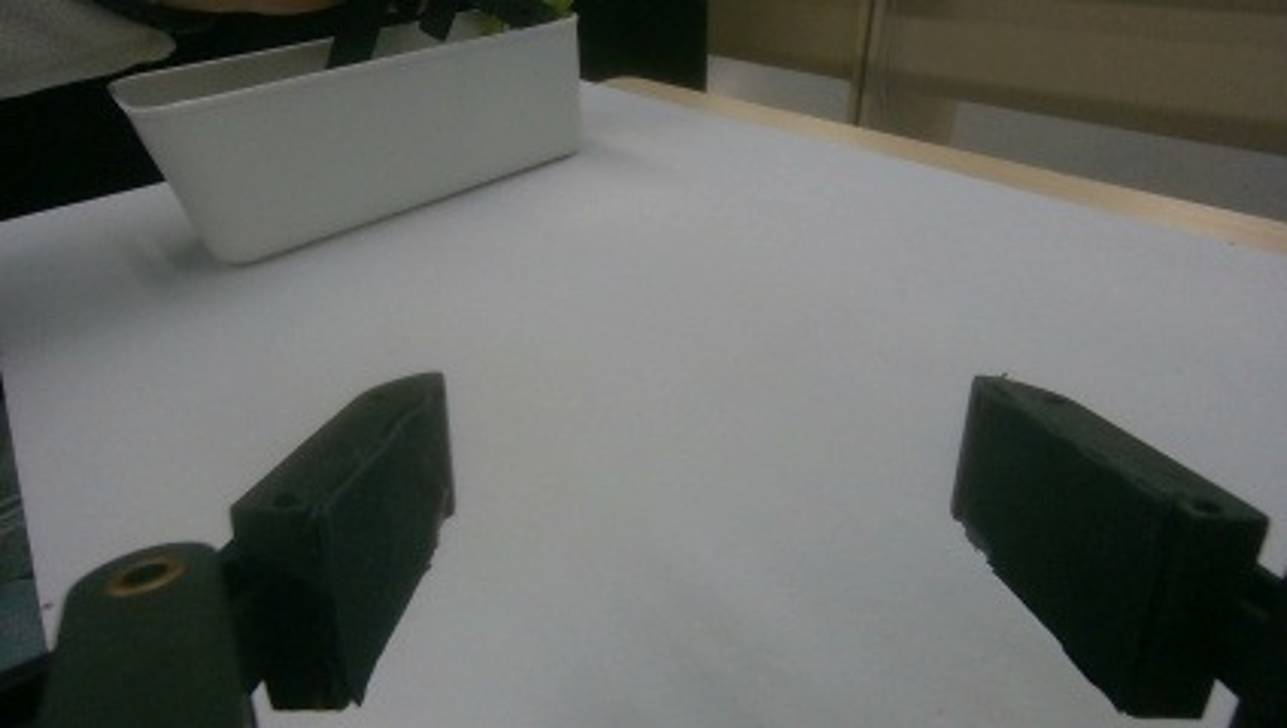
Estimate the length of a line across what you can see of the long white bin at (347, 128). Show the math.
Actual size ≈ 26.1 cm
Edges: (164, 175), (578, 78)
Size in pixels = sqrt((578 - 164)^2 + (175 - 78)^2) = 425 px
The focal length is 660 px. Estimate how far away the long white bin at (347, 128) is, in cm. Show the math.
Distance from the camera = focal length * actual size / size in pixels = 660 * 26.1 / 425 = 40.5 cm
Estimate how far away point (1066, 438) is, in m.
0.079
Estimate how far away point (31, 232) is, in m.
0.453
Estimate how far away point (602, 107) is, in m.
0.598
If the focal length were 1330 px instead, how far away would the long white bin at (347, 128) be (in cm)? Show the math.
Distance from the camera = focal length * actual size / size in pixels = 1330 * 26.1 / 425 = 81.7 cm
